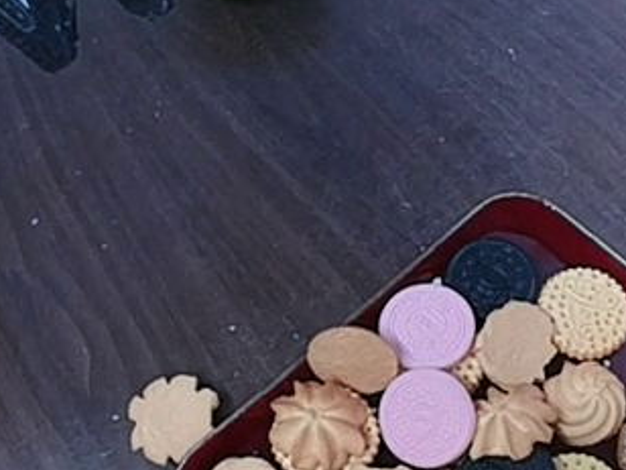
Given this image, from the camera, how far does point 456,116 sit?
0.401 metres

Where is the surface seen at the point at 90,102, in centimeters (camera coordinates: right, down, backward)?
(-14.8, -8.6, -43.6)

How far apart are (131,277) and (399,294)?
5.70 inches

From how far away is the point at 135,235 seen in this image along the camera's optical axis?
37.8 cm

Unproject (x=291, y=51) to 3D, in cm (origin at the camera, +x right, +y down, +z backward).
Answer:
(-1.5, -12.0, -44.2)

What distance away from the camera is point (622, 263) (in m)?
0.320

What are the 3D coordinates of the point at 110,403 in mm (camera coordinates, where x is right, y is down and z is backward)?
(-101, 84, -328)

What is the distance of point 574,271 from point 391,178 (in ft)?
0.375

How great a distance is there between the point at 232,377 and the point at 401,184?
140mm

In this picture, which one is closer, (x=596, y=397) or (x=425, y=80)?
(x=596, y=397)

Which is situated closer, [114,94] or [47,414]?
[47,414]

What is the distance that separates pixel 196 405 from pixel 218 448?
0.081 ft

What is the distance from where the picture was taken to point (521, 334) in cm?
30.4

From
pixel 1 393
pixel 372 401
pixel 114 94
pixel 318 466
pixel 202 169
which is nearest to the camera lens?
pixel 318 466

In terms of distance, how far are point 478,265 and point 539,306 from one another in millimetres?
36

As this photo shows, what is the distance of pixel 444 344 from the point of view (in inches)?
12.01

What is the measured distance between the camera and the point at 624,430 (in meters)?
0.286

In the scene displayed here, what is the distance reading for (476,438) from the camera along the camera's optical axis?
0.918 feet

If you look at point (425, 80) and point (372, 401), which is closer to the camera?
point (372, 401)

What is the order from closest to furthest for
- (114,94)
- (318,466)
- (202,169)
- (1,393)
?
(318,466)
(1,393)
(202,169)
(114,94)

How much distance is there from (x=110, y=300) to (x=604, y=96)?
31.8 centimetres

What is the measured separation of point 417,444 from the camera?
28.8 cm

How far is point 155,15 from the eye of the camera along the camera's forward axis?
9.29 inches
